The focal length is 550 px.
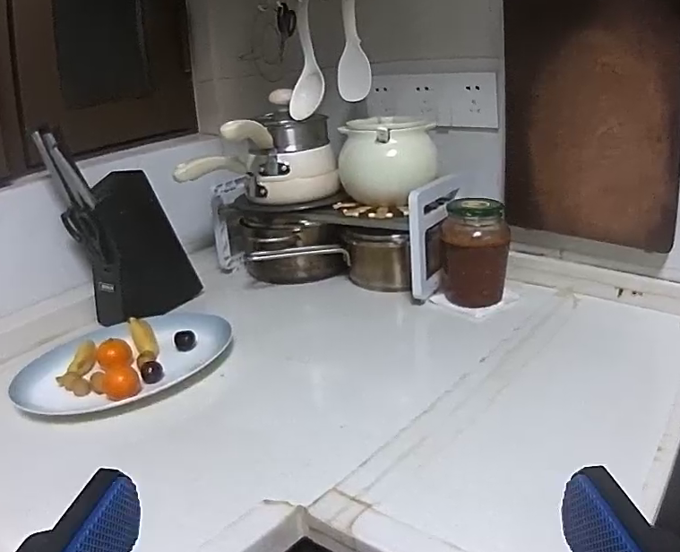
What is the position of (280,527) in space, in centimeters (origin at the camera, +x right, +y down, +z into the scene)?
(-5.0, 20.6, 42.1)

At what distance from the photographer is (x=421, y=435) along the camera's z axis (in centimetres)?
51.9

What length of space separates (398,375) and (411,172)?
1.071ft

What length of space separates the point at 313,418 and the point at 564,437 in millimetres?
258

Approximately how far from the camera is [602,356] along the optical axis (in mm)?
625

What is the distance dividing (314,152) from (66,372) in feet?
1.697

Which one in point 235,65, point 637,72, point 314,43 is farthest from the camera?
point 235,65

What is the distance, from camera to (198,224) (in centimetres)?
101.5

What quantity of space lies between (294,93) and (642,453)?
2.433 feet

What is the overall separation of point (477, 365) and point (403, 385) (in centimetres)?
9.7

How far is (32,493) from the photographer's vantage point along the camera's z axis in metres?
0.452

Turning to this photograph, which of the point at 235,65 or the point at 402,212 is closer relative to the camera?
the point at 402,212

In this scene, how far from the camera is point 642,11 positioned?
1.965ft

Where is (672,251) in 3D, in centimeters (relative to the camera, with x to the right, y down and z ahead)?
(48.4, -4.3, 70.2)

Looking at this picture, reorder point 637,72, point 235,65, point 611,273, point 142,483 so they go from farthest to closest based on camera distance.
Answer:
point 235,65 → point 611,273 → point 637,72 → point 142,483

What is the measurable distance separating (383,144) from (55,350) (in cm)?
56.1

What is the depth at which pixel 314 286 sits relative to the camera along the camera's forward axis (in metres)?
0.919

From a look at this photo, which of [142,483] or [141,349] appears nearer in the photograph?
[142,483]

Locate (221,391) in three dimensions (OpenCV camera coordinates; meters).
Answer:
(-0.138, 0.133, 0.625)

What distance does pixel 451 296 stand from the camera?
2.643 feet

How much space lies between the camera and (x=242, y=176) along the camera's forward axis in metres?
1.057

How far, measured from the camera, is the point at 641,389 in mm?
547

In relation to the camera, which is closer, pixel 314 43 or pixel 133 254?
pixel 133 254
